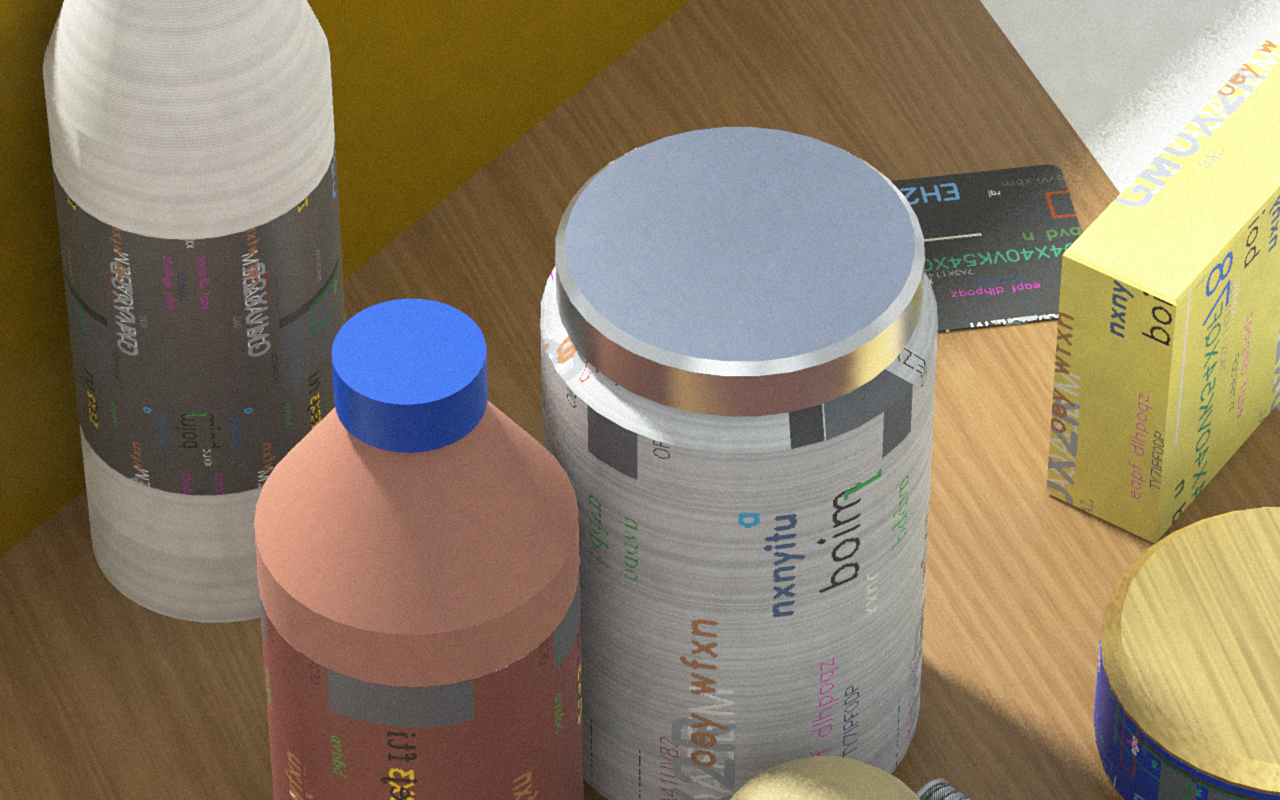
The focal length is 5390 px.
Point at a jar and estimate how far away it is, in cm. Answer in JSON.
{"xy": [742, 458], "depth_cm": 106.9}
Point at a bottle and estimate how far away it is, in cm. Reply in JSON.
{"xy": [420, 582], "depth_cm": 105.2}
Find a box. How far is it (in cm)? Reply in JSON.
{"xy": [1174, 316], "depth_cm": 116.9}
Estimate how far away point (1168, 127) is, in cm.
132.4
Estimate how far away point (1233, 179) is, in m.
1.195
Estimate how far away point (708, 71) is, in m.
1.338
